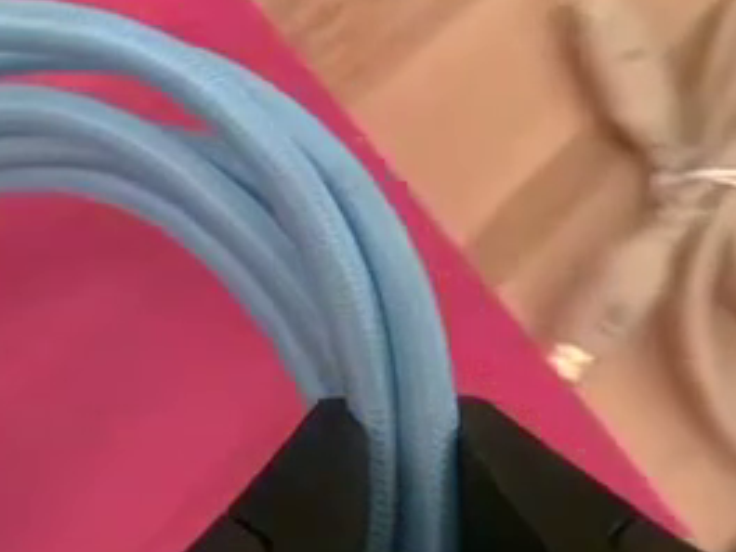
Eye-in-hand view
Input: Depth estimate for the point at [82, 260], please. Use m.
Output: 0.209 m
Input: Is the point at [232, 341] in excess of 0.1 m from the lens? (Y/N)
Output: Y
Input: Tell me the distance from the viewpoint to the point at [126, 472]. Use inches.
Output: 8.5 in
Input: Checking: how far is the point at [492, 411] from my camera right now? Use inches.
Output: 4.0 in
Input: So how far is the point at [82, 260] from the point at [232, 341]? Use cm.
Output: 4.1 cm
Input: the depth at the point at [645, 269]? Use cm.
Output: 23.2 cm
